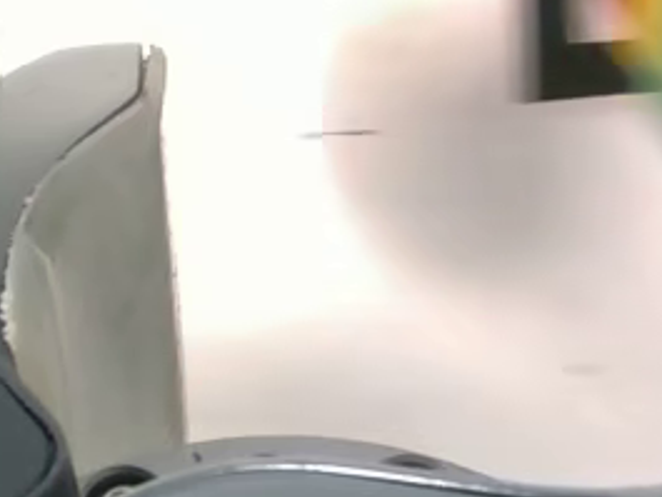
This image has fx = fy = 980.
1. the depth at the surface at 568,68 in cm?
Around 32 cm.
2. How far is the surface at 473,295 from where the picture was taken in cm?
Around 36 cm.
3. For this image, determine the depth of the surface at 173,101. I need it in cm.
Around 32 cm.
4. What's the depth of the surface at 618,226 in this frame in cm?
Around 35 cm.
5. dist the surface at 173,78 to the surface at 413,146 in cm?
Around 8 cm.
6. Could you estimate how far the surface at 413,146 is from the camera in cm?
Around 33 cm.
